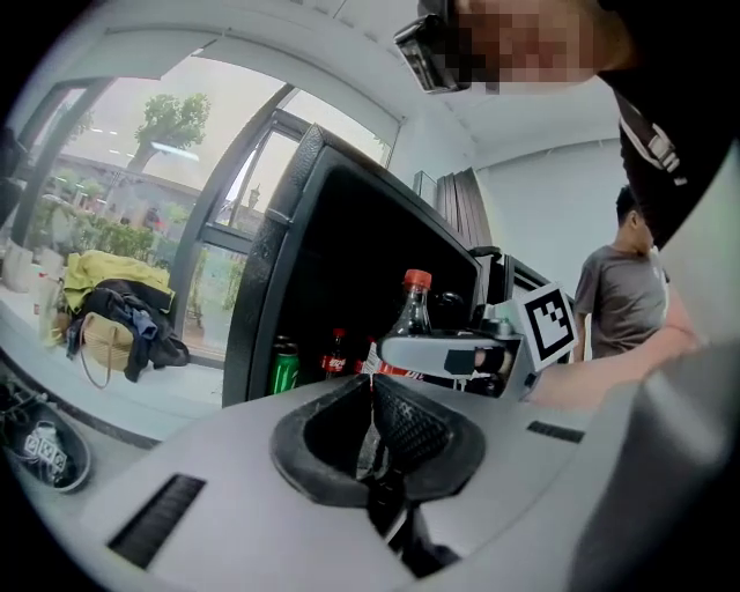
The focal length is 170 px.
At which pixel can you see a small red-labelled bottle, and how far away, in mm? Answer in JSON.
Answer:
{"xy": [337, 353], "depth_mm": 365}

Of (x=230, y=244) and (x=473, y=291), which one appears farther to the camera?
(x=230, y=244)

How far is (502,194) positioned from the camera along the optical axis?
1332 millimetres

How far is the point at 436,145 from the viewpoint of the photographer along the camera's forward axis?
111.7cm

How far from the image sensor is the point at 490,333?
0.12m

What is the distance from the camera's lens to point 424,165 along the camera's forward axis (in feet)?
3.34

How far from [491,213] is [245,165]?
4.427 ft

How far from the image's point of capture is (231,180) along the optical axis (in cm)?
64.0

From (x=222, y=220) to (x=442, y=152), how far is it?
164.3 centimetres

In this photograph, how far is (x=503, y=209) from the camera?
1.32 metres

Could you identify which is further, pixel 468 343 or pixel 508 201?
pixel 508 201

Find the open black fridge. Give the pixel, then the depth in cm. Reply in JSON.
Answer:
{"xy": [290, 267], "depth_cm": 13.0}

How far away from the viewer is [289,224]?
0.13 metres

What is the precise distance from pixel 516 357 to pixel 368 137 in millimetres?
1566

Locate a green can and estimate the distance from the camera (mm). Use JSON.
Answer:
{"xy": [283, 369], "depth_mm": 241}

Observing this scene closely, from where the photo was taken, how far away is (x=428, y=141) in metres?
1.06

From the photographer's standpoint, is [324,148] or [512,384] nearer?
[512,384]

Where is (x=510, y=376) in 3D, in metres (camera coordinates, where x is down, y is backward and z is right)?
(0.062, -0.102, 0.104)

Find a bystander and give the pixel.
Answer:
(624, 302)

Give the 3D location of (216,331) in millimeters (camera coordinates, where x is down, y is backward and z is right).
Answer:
(193, -707, -785)

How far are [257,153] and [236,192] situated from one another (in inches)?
11.15
